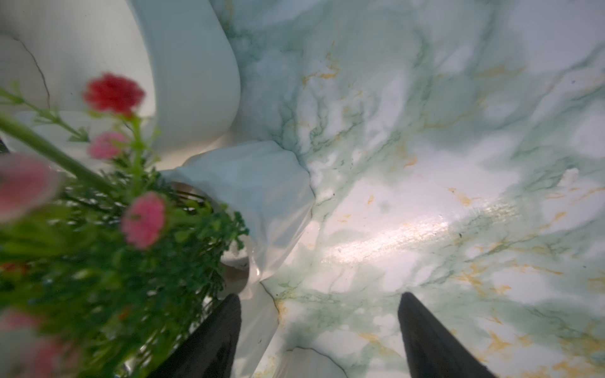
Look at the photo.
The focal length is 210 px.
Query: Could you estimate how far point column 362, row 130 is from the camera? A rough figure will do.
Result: I'd say 6 in.
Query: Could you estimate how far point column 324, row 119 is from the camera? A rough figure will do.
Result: I'd say 6 in.
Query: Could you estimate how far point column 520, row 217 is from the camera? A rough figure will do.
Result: I'd say 5 in.
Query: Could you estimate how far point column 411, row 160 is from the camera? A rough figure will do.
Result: I'd say 6 in.
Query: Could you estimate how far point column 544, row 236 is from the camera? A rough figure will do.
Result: I'd say 5 in.
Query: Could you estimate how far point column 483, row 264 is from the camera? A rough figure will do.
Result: I'd say 6 in.
